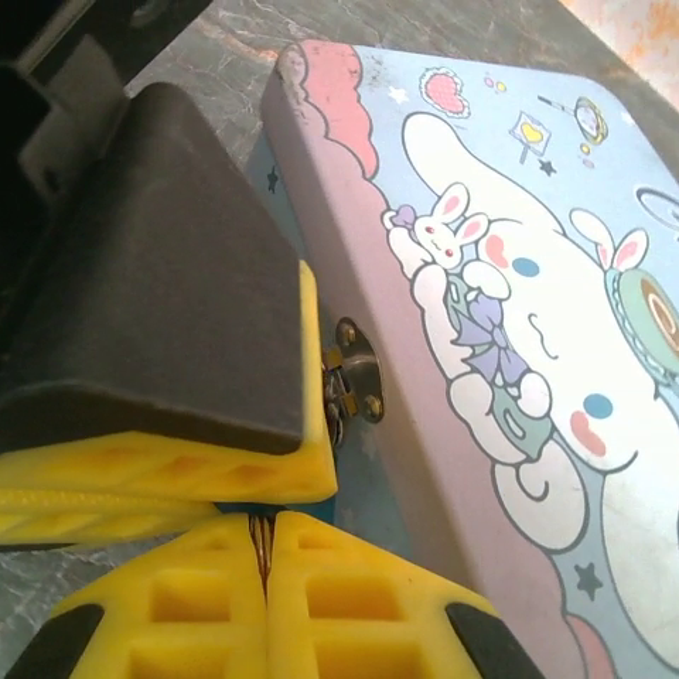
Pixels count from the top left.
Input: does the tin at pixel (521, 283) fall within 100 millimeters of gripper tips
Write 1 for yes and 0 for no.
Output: 1
